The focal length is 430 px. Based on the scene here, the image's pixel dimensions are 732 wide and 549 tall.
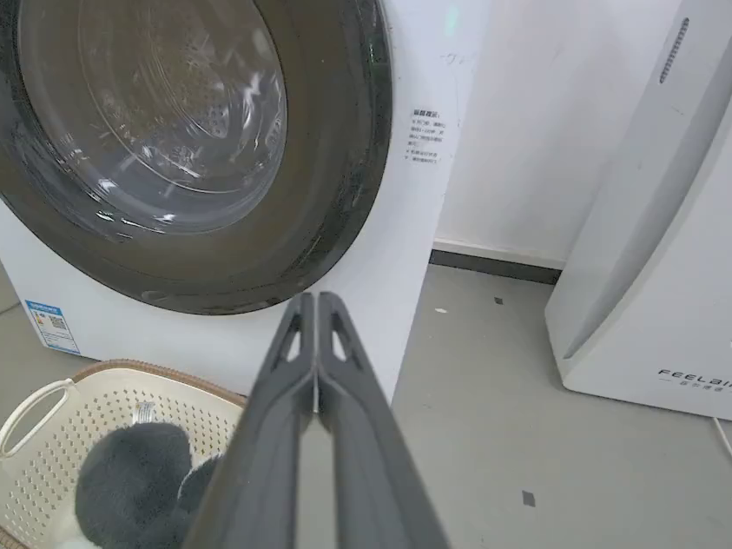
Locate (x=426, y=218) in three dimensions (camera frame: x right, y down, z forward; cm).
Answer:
(5.9, -5.6, 43.6)

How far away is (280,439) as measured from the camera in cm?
6.8

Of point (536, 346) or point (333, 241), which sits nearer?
point (333, 241)

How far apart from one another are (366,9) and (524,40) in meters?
0.590

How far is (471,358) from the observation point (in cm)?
83.7

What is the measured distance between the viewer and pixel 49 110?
0.441 m

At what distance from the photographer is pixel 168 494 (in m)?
0.446

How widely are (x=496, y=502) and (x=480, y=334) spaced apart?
0.344m

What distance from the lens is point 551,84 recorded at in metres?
0.814

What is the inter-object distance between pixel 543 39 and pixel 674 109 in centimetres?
29.0

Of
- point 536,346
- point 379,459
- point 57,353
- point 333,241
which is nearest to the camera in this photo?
point 379,459

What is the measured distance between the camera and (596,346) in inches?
28.15

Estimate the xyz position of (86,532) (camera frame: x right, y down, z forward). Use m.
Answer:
(-0.307, 0.286, 0.427)

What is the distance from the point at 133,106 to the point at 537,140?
0.721 m

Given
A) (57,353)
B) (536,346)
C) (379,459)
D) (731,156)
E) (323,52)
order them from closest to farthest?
(379,459) → (323,52) → (731,156) → (57,353) → (536,346)

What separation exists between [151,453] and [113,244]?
0.253 metres

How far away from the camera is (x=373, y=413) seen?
0.073m

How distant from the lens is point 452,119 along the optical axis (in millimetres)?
379

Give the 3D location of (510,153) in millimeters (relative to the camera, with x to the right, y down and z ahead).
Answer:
(280, -239, 889)

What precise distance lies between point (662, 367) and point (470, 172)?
47.8cm

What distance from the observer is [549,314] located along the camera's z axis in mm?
889

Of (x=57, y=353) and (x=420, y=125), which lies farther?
(x=57, y=353)

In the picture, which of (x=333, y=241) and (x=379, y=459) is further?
(x=333, y=241)
